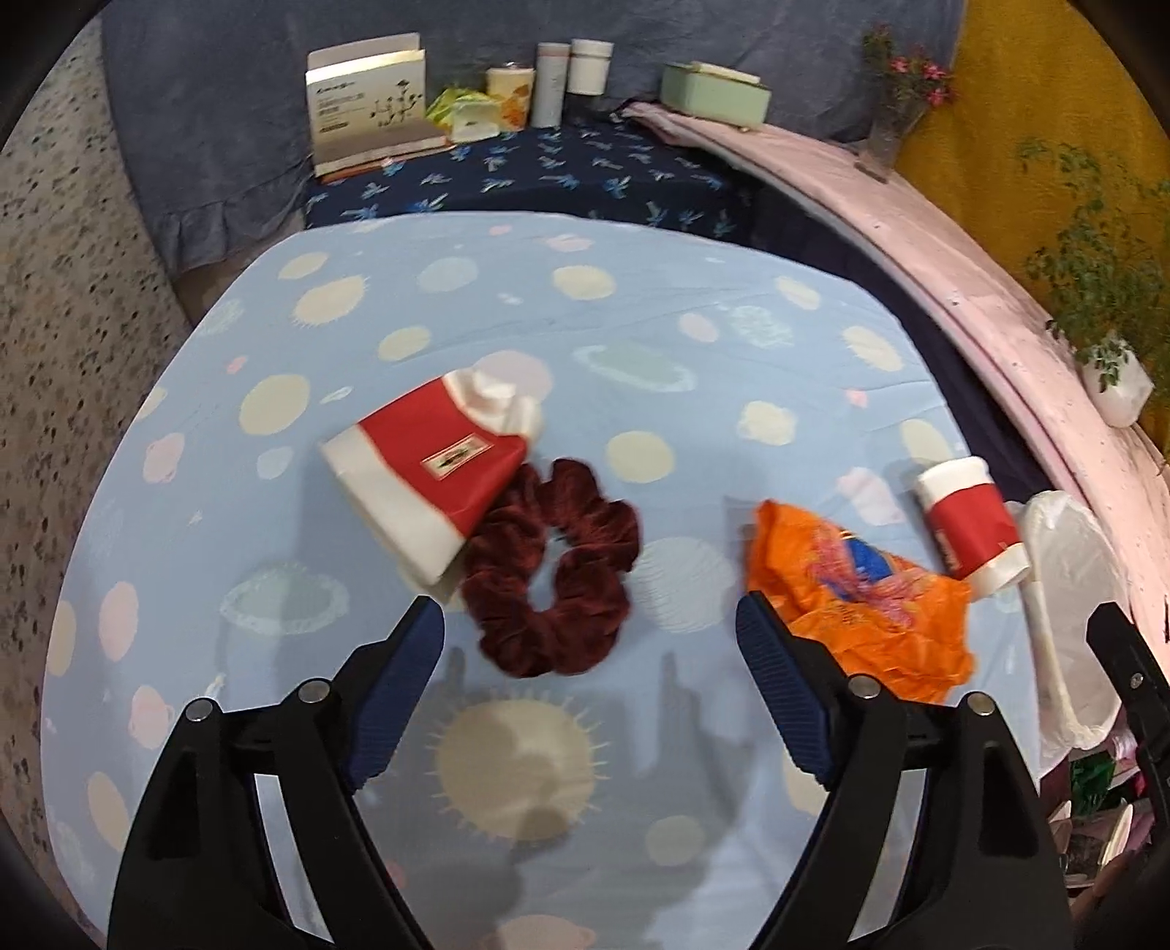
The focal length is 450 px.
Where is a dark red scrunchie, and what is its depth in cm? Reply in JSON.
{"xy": [567, 638], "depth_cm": 16.1}
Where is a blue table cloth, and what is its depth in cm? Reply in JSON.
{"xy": [631, 803], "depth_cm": 14.0}
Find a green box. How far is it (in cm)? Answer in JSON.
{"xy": [696, 93], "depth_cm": 59.1}
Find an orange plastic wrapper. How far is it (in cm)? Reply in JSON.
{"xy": [887, 618], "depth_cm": 18.0}
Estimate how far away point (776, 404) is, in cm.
26.5
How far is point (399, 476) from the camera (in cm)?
16.5
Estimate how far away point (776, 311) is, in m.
0.326
